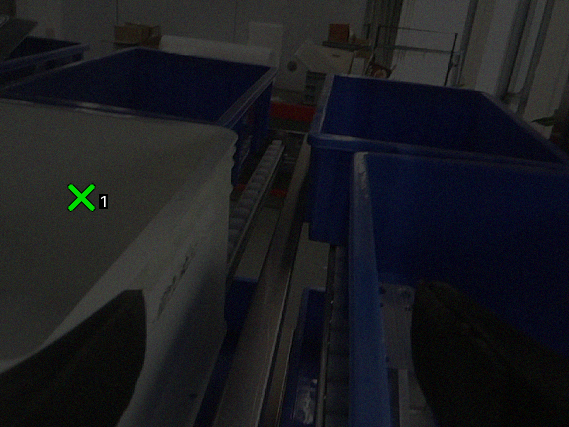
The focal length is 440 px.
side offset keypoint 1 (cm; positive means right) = -19.7
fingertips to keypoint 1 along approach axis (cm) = 31.0
